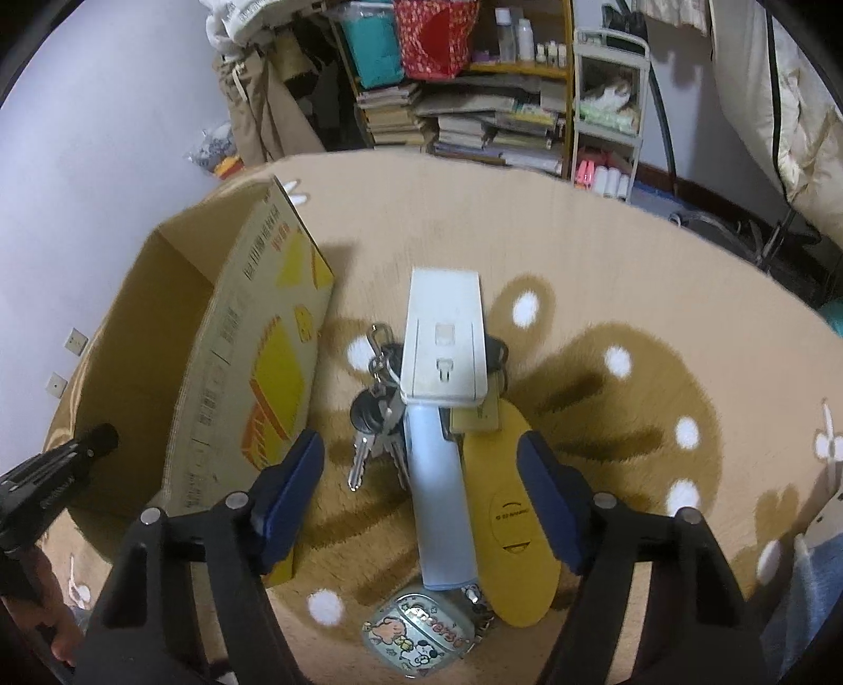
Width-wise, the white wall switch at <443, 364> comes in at five centimetres.
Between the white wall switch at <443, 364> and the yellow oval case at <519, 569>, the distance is twelve centimetres.
